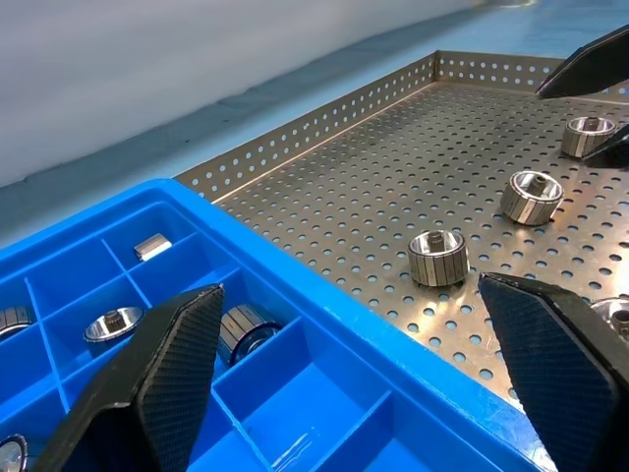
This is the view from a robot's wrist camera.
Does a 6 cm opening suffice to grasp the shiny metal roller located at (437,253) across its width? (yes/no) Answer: Yes
